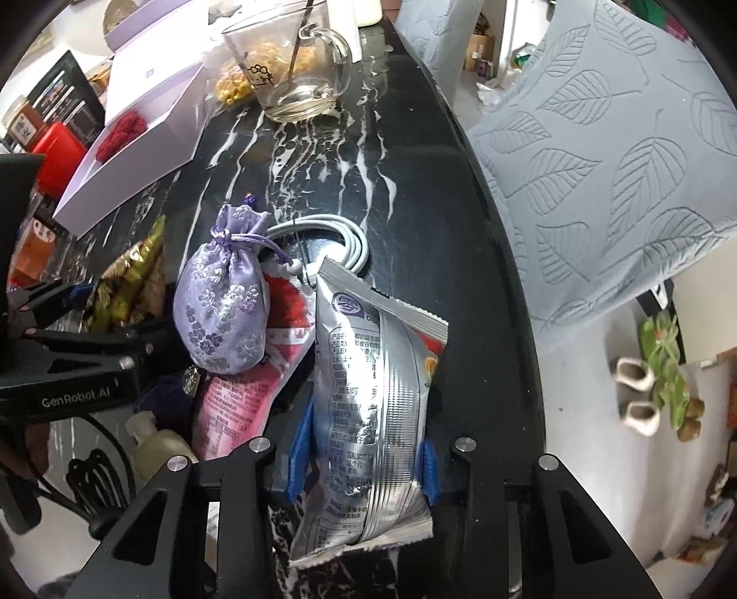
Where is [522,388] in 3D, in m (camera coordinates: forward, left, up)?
(0.123, -0.080, -0.037)

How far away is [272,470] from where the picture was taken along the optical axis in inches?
2.72

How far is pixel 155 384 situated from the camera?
13.4 cm

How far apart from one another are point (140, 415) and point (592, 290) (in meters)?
0.43

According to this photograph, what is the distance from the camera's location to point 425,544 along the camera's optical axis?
103 mm

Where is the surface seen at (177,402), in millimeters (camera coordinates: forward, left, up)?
(129, 104, -49)

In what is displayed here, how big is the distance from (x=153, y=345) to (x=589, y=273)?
1.332 ft

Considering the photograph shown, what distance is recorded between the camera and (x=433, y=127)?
0.618ft

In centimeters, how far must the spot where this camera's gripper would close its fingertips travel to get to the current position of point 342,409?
4.7

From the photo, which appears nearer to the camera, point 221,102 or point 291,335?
point 291,335

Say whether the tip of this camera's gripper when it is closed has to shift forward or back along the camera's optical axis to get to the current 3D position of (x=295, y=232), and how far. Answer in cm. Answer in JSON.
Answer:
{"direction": "forward", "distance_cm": 3.4}

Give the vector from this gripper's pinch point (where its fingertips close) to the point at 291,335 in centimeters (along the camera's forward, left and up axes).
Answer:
(0.4, 3.5, 2.6)

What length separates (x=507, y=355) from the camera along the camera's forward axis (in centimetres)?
12.9

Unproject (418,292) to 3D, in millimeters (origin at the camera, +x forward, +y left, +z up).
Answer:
(145, -29, 11)

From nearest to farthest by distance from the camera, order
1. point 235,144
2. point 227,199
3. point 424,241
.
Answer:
point 424,241, point 227,199, point 235,144

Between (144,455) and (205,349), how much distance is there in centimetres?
8.0

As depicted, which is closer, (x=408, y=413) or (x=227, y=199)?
(x=408, y=413)

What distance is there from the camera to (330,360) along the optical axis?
0.09 m

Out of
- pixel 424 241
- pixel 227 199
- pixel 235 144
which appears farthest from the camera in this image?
pixel 235 144

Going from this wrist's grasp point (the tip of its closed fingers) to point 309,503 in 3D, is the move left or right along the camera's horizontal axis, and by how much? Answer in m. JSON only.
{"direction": "left", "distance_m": 0.019}

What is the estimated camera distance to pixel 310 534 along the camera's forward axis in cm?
7.5

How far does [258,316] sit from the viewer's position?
113mm

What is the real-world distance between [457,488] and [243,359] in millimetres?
96

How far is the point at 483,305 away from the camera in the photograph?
0.14m

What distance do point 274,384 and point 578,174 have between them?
39.3cm

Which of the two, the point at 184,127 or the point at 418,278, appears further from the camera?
the point at 184,127

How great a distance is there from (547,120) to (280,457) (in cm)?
47.7
